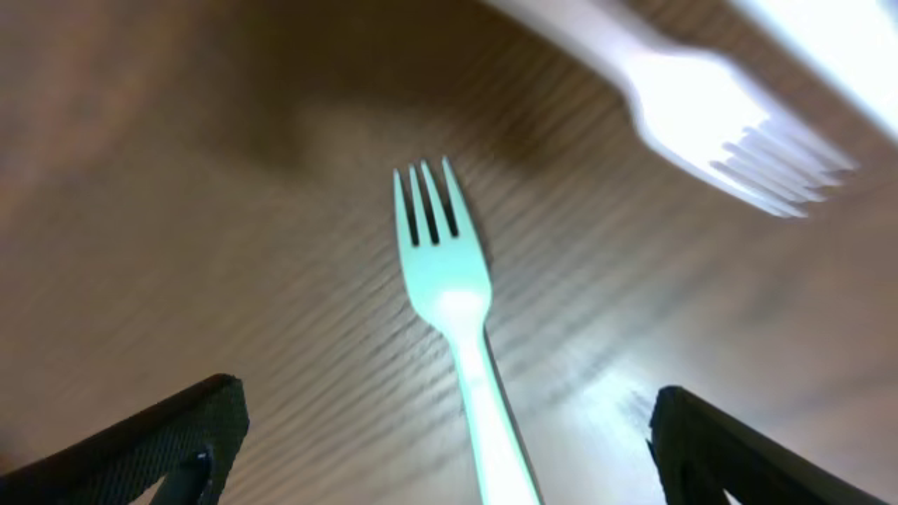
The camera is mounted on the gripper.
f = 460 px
Along the approach vector, what's the offset from the TCP to the white utensil handle at pixel 503,474? Report lengths in mm. Just the number.
50
You're looking through the wrist camera. How would you move to aim straight at the white utensil handle at pixel 503,474? Report lengths in mm.
22 right; 78 down
